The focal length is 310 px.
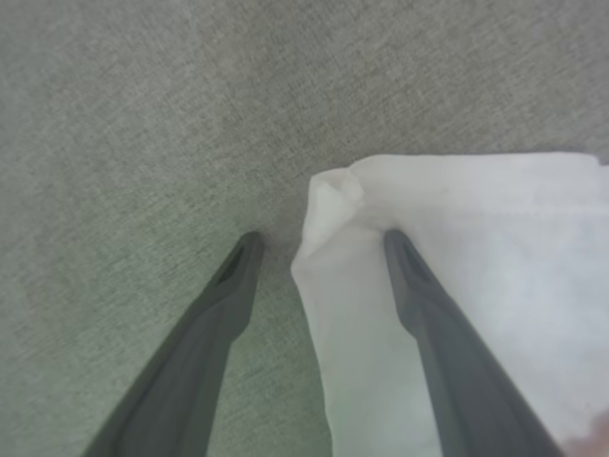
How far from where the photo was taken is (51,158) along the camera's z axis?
95mm

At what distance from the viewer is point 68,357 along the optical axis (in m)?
0.11

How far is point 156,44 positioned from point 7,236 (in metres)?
0.07

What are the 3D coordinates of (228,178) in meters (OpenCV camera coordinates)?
(-0.022, -0.015, 0.091)

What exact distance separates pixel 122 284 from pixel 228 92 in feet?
0.22

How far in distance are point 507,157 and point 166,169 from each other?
0.10 metres

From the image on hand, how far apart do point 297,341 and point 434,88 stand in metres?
0.09

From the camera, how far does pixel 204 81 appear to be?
0.09 meters

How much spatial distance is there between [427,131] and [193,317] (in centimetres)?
7.7

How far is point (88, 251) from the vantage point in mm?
100

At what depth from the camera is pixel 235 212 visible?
94 millimetres

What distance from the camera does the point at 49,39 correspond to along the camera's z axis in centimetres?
9.0

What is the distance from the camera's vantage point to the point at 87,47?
8.9 cm

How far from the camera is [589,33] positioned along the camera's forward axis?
2.82 inches

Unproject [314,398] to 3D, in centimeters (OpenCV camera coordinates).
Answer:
(0.3, 5.7, 10.5)

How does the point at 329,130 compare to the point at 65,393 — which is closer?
the point at 329,130

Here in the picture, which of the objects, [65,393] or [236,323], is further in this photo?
[65,393]

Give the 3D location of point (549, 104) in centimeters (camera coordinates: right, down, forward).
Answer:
(6.8, -3.5, 7.7)

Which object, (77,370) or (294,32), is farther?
(77,370)

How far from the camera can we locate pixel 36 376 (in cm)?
11.3

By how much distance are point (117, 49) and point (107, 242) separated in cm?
5.5
